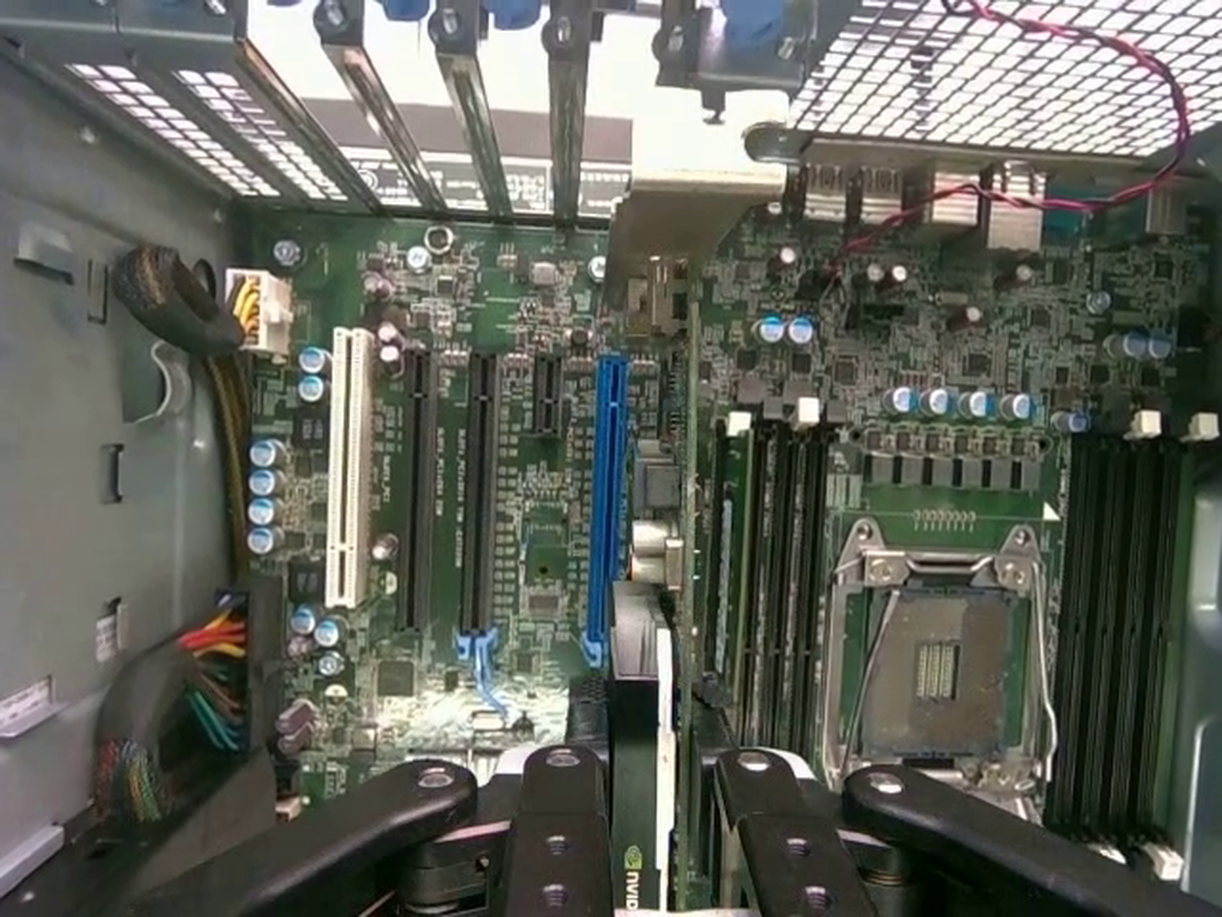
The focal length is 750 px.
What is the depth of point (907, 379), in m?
0.252
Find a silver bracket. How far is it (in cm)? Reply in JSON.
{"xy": [461, 58], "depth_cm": 13.7}
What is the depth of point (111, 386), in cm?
18.0
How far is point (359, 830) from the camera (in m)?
0.086
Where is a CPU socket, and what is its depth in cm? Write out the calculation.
Location: (936, 629)
Edges: (825, 652), (1044, 662)
Size in the image = √((1044 − 825)² + (662 − 652)²) = 219 px
True size ≈ 7.8 cm
Depth = focal length × true size / size in the image = 750 × 7.8 / 219 = 26.7 cm
